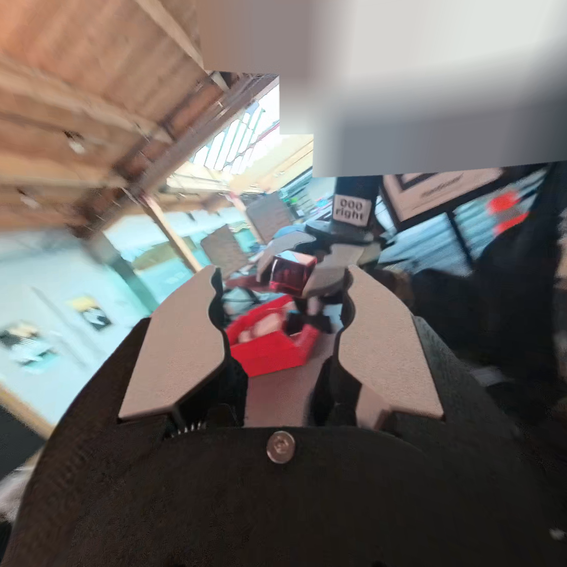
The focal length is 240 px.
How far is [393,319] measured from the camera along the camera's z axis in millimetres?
87

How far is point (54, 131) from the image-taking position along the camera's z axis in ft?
9.75

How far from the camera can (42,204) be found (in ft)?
13.37

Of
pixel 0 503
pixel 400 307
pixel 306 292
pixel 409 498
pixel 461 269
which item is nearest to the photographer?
pixel 409 498

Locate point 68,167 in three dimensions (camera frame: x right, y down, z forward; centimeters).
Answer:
(-316.5, -170.3, 349.5)

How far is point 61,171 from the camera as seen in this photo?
3.37m

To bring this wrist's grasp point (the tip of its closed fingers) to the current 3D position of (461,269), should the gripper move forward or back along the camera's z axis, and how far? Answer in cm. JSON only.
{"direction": "forward", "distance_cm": 165.4}

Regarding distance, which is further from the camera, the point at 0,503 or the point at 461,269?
the point at 461,269

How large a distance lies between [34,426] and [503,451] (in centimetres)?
69.3

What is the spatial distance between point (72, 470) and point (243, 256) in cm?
166.5

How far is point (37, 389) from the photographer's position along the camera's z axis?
11.593 feet

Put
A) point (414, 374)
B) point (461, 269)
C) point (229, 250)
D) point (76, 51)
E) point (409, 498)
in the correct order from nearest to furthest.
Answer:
point (409, 498), point (414, 374), point (229, 250), point (461, 269), point (76, 51)

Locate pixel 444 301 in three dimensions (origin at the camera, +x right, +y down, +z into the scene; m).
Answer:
(0.218, 0.024, 0.324)

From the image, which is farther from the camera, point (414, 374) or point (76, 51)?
point (76, 51)

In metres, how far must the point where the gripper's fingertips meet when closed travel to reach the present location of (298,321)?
0.46

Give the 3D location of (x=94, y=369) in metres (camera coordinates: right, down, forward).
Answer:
(-3.360, 1.539, 4.239)

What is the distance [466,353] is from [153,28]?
3.94 meters

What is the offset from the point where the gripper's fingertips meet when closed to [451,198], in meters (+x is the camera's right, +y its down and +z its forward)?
(0.372, -0.178, 0.384)

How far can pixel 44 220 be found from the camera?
13.458ft

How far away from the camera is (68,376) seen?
3905 millimetres

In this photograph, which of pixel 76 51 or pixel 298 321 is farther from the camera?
pixel 76 51

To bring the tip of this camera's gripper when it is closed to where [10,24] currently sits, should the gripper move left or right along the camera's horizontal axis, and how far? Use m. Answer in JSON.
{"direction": "left", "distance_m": 2.193}

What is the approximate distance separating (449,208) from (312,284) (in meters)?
0.54

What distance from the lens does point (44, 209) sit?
163.93 inches

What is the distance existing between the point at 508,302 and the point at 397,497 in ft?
1.05

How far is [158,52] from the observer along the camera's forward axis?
9.212 ft

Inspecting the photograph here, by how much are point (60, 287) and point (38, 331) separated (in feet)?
2.99
